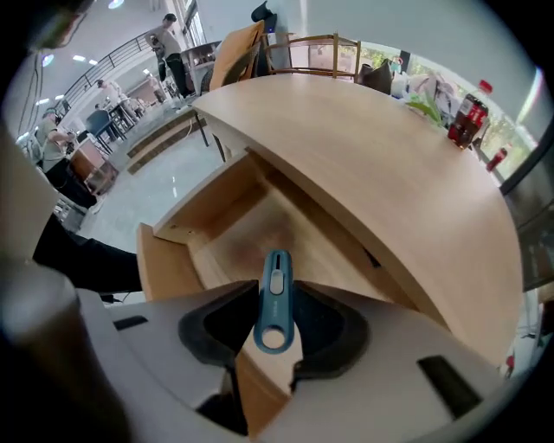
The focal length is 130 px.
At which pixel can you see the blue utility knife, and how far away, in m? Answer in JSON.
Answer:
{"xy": [274, 298], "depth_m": 0.092}

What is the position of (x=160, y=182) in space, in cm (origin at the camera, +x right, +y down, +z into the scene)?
(-99.4, -31.2, 86.8)

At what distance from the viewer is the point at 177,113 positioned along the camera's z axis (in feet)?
3.950

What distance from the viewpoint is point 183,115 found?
3.888ft

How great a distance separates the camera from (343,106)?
0.148 meters

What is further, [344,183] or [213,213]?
[213,213]

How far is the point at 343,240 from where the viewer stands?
6.82 inches

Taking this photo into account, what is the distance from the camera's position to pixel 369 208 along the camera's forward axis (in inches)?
2.80

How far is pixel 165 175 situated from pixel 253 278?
4.174ft

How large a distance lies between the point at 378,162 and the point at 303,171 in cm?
6.8

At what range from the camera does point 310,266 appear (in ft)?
0.541

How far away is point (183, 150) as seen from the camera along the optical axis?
103.2 cm

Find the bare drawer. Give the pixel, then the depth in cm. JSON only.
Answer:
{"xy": [251, 228], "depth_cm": 19.7}

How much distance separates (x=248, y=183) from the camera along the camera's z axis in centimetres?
21.1

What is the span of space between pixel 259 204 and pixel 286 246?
0.081 m

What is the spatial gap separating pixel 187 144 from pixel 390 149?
1.601 meters

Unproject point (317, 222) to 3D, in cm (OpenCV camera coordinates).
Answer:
(5.9, 0.6, 18.8)

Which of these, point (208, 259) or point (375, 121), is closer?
point (375, 121)

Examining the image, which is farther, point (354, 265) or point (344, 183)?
point (354, 265)
